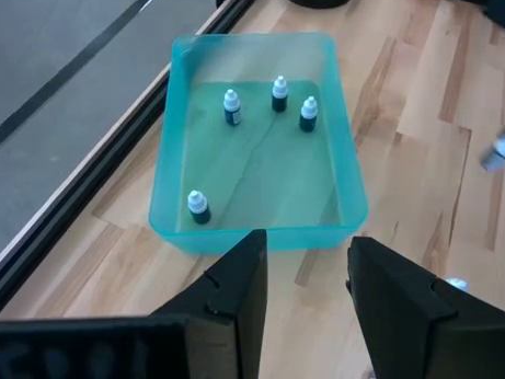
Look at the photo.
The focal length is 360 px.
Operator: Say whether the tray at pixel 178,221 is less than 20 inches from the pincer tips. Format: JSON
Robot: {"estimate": true}
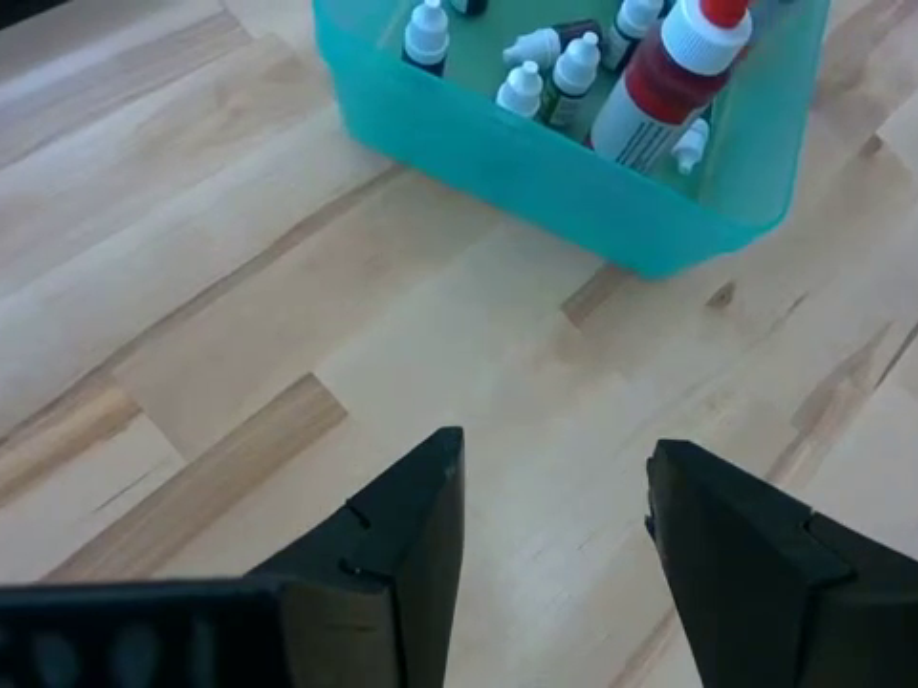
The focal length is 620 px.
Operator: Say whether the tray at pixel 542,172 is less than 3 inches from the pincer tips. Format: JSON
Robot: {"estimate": false}
